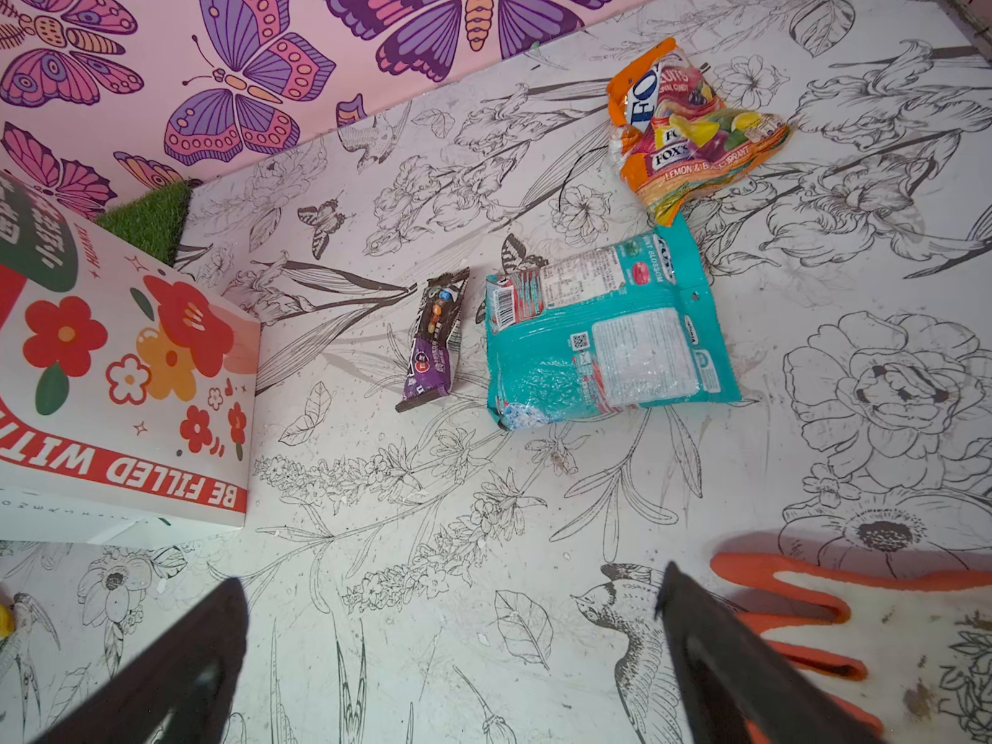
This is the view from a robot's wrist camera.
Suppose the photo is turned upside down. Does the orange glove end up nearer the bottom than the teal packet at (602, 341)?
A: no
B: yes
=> A
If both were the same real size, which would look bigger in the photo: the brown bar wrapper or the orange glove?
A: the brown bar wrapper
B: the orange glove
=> B
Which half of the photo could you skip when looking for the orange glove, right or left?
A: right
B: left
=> B
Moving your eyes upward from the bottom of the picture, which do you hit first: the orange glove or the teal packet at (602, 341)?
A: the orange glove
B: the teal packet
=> A
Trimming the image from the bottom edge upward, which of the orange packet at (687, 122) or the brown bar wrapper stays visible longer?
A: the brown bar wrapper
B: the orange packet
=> B
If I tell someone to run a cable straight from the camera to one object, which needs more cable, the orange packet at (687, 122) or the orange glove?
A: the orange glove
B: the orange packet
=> B
